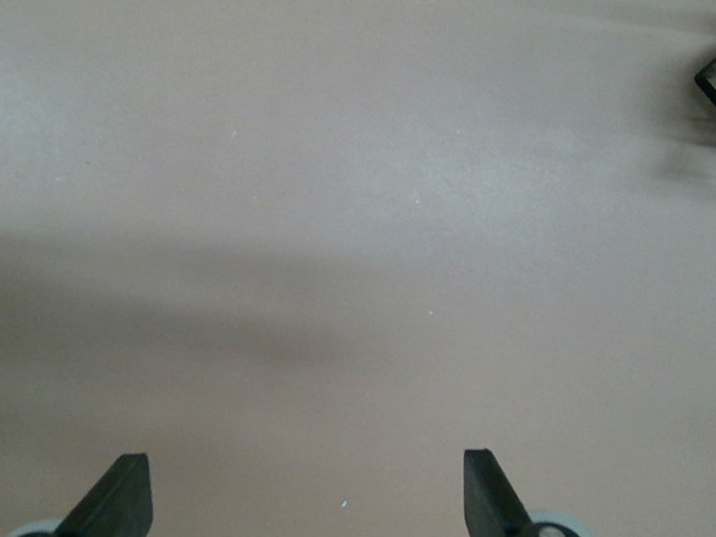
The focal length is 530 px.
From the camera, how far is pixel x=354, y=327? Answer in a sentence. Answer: From the lens, pixel x=354, y=327 is about 54.1cm away.
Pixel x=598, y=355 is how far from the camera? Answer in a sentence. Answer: In this image, the depth of pixel x=598, y=355 is roughly 54.0cm.
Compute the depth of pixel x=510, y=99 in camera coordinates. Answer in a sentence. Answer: From where the picture was taken, pixel x=510, y=99 is about 51.4cm away.
